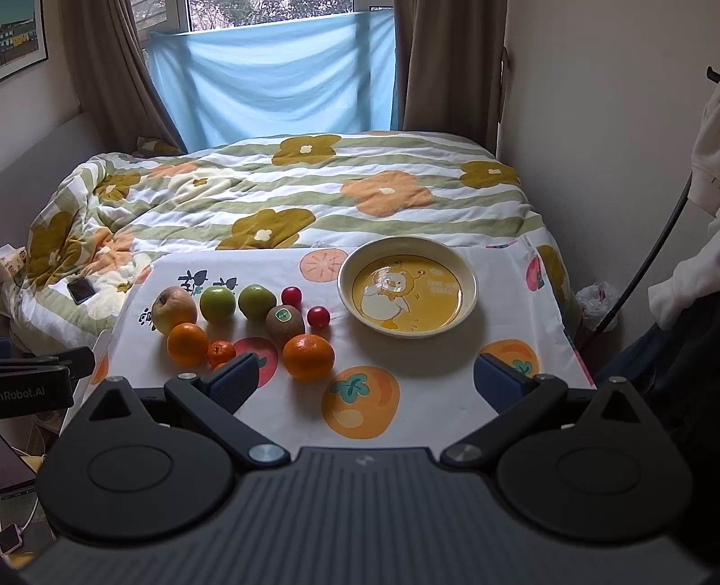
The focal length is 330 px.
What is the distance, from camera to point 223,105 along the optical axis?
1.533 m

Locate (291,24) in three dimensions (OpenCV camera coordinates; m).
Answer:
(-0.356, -1.245, 1.287)

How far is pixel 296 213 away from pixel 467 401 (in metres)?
0.775

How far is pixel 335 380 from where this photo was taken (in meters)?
0.402

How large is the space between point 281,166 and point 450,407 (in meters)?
1.146

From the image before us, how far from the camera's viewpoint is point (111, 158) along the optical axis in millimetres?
1255

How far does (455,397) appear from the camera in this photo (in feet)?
1.243

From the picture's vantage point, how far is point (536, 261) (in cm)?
51.0

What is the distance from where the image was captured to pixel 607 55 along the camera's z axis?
2.044ft

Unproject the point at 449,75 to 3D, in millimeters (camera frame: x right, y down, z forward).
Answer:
(409, -954, 1360)

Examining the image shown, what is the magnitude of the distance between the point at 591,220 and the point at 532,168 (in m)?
0.438

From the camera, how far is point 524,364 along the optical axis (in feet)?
1.325

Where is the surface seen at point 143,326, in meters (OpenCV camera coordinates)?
(-0.360, 0.084, 0.460)

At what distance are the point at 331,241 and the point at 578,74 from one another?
991mm

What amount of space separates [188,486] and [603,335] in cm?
112.2

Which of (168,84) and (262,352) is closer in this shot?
(262,352)

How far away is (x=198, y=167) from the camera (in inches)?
48.91

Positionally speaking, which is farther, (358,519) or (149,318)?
(149,318)

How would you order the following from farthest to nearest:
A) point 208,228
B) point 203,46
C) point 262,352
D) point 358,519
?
point 203,46
point 208,228
point 262,352
point 358,519

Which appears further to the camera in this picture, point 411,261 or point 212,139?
point 212,139

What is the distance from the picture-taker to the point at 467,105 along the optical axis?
4.803 ft

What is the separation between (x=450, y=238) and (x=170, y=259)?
0.689m

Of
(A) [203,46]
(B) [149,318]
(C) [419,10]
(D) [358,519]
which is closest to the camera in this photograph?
(D) [358,519]
